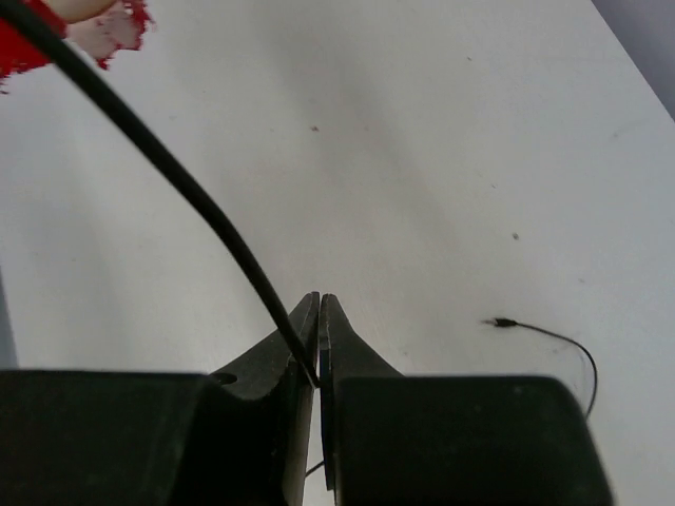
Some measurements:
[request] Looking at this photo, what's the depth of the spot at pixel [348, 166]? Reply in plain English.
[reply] It's 17.0 inches away.
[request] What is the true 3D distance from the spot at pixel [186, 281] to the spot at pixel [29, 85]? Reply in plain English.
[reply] The distance is about 12.6 inches.
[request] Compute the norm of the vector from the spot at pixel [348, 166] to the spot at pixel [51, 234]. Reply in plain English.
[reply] That's roughly 12.5 inches.
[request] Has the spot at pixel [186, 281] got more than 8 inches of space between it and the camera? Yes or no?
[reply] yes
